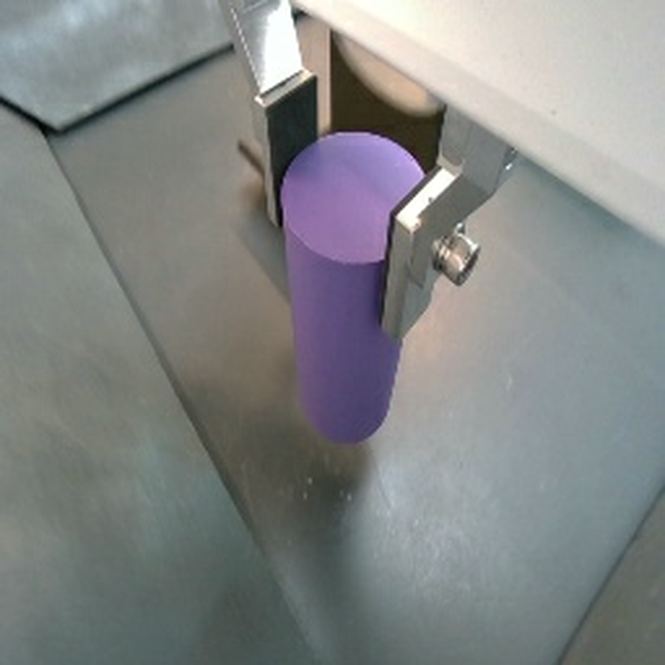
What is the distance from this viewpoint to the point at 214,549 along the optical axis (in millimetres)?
197

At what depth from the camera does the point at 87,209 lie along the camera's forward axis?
0.353 meters

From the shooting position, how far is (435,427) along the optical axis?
0.254 meters

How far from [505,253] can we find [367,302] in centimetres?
22.3

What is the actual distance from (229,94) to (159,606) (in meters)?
0.380

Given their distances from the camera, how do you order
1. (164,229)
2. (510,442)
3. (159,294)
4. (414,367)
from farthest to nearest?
1. (164,229)
2. (159,294)
3. (414,367)
4. (510,442)

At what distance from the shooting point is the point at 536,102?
0.065 m

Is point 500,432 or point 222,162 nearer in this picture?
point 500,432

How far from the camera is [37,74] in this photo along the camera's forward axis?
39.1cm

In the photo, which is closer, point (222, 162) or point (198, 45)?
point (222, 162)

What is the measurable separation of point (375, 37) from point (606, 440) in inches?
9.82

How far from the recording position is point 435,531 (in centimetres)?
22.6

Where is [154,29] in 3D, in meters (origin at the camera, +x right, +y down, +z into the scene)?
(-0.183, -0.244, 0.431)

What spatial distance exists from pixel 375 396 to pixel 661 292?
257mm

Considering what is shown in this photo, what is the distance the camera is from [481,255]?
31.7cm

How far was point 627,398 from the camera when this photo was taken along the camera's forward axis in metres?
0.259

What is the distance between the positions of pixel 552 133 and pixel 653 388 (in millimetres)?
270

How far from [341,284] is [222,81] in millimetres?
381

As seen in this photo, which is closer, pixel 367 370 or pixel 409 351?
pixel 367 370

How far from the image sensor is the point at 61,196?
1.077ft

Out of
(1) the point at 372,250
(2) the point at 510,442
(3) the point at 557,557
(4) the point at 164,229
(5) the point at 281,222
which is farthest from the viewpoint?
(4) the point at 164,229

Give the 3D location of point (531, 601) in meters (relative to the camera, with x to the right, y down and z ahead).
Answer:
(0.107, 0.105, 0.209)

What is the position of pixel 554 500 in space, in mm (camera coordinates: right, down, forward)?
(132, 73, 231)
